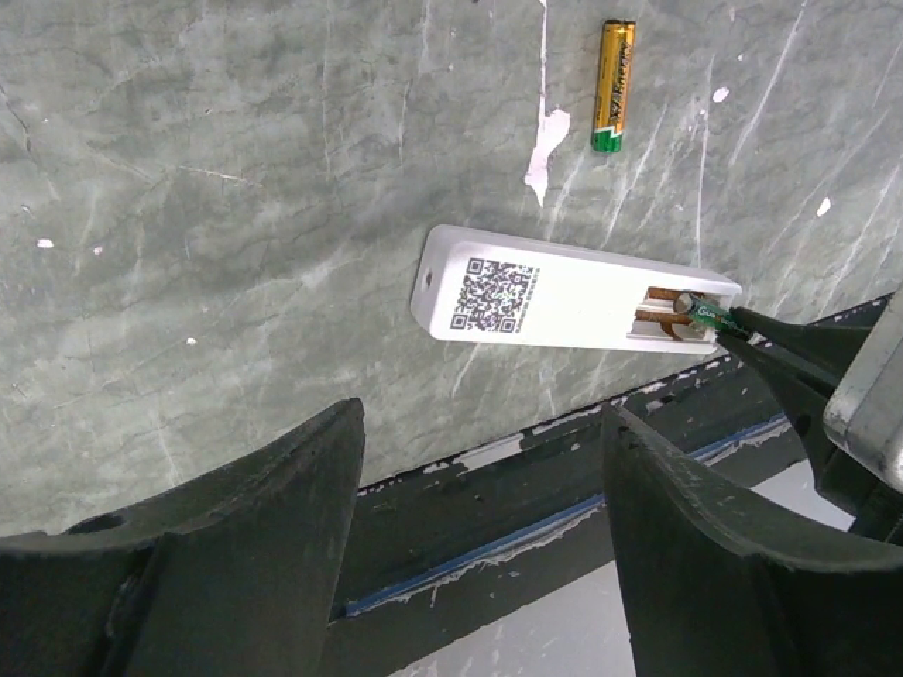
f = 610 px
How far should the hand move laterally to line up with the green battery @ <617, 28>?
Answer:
Right: 4.2 cm.
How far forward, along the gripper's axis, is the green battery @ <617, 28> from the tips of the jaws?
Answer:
Approx. 12.5 cm.
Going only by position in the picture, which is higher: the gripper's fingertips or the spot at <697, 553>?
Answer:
The gripper's fingertips.
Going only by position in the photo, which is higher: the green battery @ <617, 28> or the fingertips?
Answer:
The green battery @ <617, 28>.
